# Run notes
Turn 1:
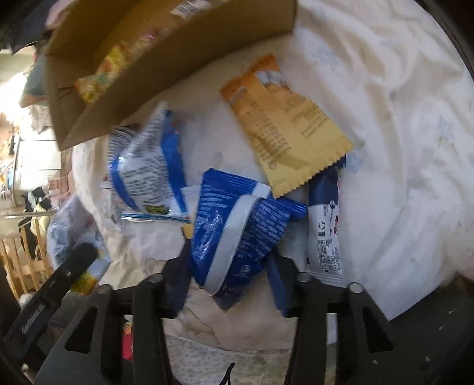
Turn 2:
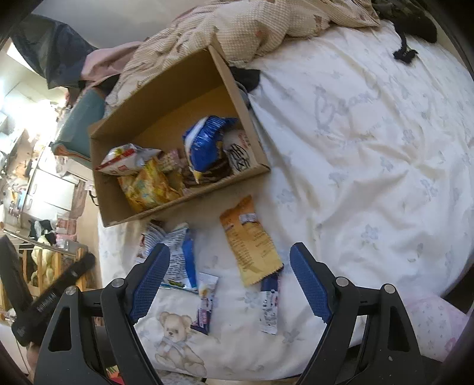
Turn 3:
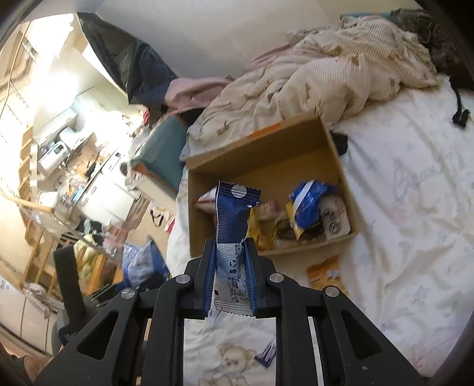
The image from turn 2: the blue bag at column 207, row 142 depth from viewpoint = 23 centimetres
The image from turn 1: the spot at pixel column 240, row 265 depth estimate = 10 centimetres
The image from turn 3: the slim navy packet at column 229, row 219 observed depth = 11 centimetres
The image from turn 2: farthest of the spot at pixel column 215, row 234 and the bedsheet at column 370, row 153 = The spot at pixel column 215, row 234
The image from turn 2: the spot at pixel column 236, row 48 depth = 32 centimetres
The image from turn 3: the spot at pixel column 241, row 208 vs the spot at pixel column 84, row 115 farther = The spot at pixel column 84, row 115
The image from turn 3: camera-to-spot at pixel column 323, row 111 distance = 39 centimetres
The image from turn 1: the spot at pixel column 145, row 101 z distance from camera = 18 centimetres
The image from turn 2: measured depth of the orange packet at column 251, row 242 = 22 centimetres
